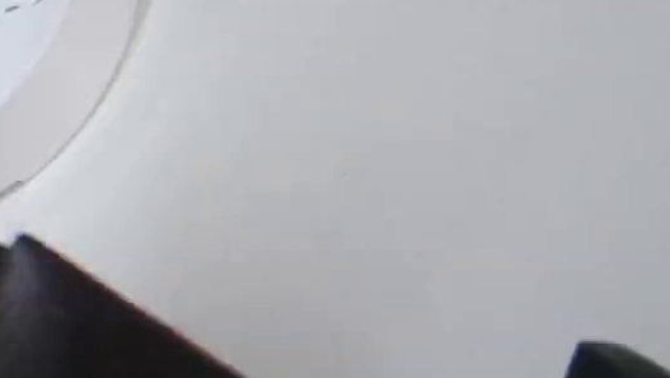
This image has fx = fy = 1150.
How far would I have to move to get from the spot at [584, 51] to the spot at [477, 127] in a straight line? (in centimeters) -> Looks like 3.2cm.
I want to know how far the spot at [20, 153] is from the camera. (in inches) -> About 15.1in.
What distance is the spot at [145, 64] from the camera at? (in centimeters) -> Its depth is about 38.8cm.
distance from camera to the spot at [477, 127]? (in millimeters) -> Estimated at 309mm.
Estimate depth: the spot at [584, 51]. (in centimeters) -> Roughly 30.5cm.
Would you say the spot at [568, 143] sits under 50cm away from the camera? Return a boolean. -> True
